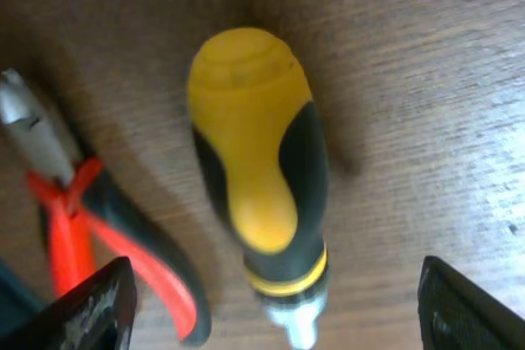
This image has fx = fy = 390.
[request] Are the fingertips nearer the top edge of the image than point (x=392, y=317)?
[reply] yes
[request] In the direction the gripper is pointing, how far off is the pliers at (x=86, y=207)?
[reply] 1.9cm
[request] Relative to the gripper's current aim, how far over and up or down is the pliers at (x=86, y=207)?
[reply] left 5.6cm and up 0.7cm
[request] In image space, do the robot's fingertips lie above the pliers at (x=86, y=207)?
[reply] no
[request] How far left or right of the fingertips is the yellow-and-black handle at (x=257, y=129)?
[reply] left 0.4cm
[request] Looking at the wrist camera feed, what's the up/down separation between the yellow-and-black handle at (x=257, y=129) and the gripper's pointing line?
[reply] up 4.1cm
